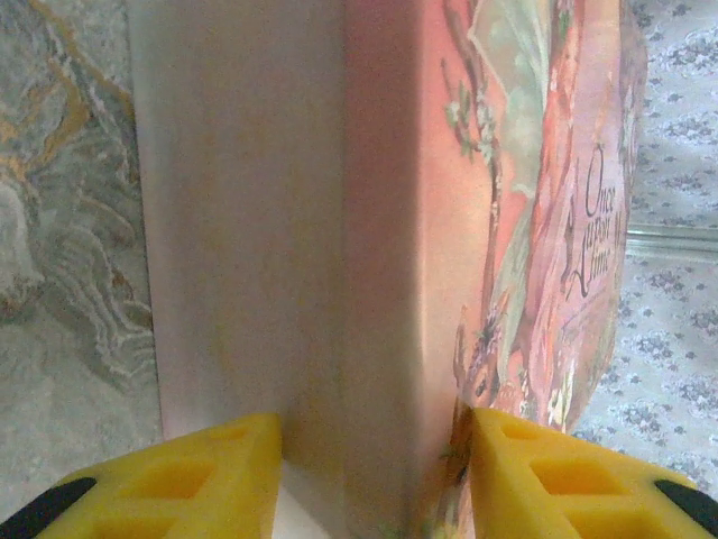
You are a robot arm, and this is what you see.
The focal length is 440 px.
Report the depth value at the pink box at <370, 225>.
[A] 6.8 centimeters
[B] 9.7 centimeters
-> A
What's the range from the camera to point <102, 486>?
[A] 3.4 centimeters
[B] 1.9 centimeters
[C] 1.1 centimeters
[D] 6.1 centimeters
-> D
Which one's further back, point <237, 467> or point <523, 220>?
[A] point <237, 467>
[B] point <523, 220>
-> B
